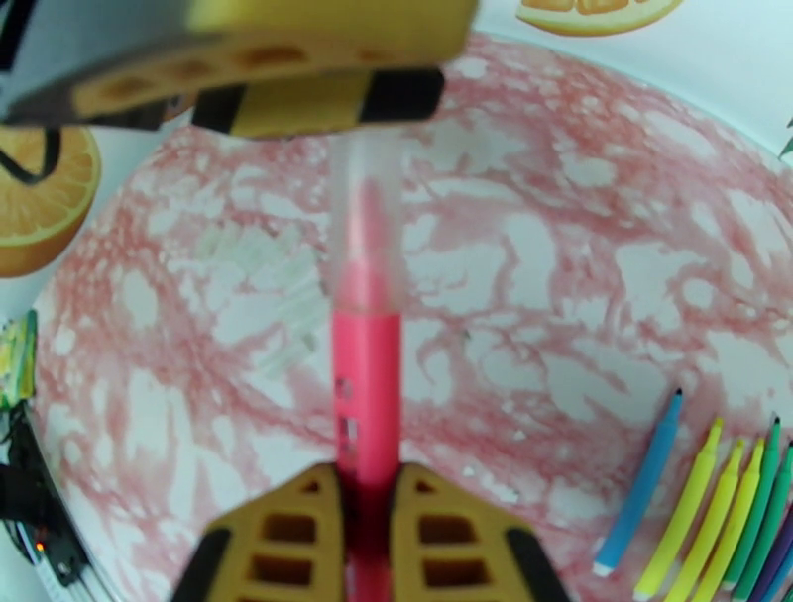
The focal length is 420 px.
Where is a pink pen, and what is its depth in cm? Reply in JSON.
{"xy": [367, 261], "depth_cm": 8.0}
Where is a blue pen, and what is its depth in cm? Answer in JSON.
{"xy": [639, 496], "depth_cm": 17.2}
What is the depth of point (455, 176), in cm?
32.5
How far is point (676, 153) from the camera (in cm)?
28.2
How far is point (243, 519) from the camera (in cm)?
6.4
